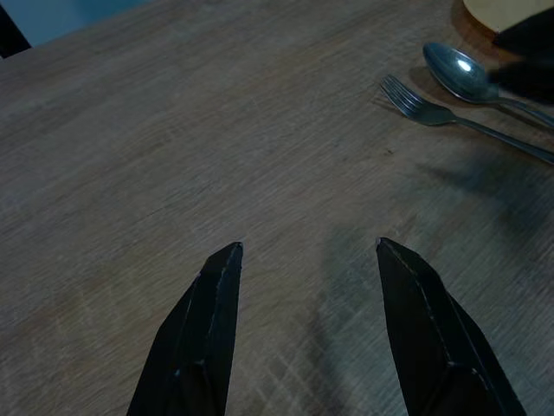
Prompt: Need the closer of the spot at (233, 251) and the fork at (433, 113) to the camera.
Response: spot at (233, 251)

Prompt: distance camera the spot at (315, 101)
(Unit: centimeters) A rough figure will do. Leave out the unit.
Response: 27

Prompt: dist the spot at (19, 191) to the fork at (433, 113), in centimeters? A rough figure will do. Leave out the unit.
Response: 30

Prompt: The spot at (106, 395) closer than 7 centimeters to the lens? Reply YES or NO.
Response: NO

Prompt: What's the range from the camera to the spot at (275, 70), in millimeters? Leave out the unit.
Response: 304

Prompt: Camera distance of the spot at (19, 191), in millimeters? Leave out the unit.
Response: 248

